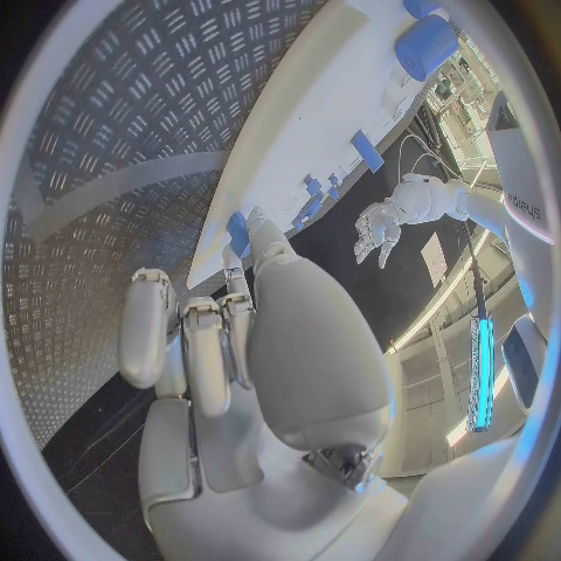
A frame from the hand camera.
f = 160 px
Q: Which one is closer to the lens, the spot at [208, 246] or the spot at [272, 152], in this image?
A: The spot at [272, 152]
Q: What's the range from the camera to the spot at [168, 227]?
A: 3.2 inches
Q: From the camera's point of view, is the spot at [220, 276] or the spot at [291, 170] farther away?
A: The spot at [220, 276]
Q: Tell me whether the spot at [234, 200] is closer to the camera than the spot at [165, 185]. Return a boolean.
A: False
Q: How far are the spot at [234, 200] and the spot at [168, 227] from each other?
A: 1.8 inches
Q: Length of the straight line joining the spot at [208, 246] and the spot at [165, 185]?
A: 2.9 inches
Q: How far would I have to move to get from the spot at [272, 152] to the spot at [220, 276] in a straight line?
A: 7.4 inches
